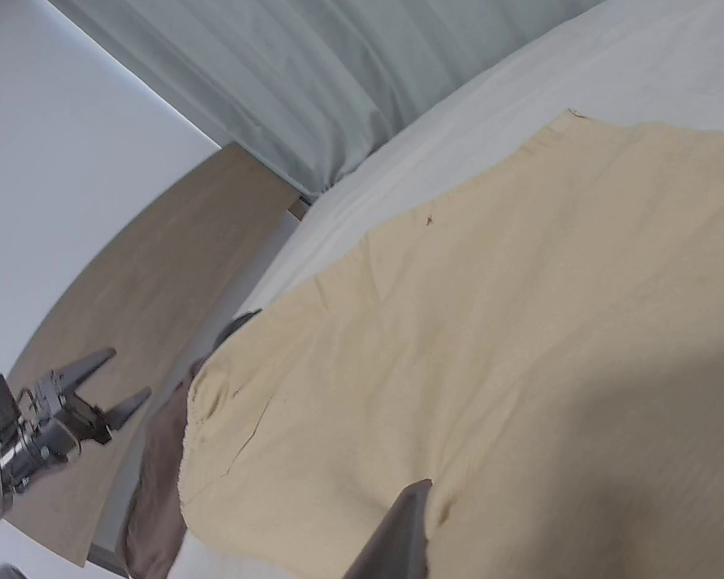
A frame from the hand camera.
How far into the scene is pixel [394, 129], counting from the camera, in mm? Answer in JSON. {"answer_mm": 1109}
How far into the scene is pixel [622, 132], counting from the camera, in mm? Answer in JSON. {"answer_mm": 139}
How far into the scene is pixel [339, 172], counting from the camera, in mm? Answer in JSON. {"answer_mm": 1305}
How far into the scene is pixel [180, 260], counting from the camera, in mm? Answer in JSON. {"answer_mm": 1011}
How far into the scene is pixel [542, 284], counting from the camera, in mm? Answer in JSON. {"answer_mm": 131}
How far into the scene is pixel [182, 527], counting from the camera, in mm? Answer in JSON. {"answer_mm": 314}
